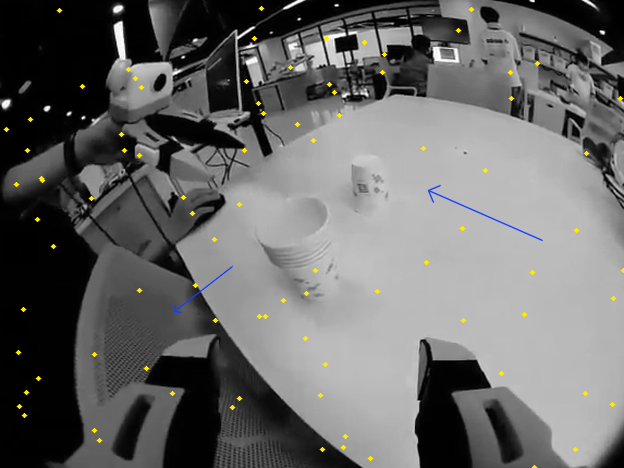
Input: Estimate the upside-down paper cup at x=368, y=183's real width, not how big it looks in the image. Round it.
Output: roughly 5 centimeters
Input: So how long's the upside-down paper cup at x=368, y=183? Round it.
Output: roughly 9 centimeters
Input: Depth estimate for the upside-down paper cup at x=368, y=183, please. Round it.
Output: roughly 33 centimeters
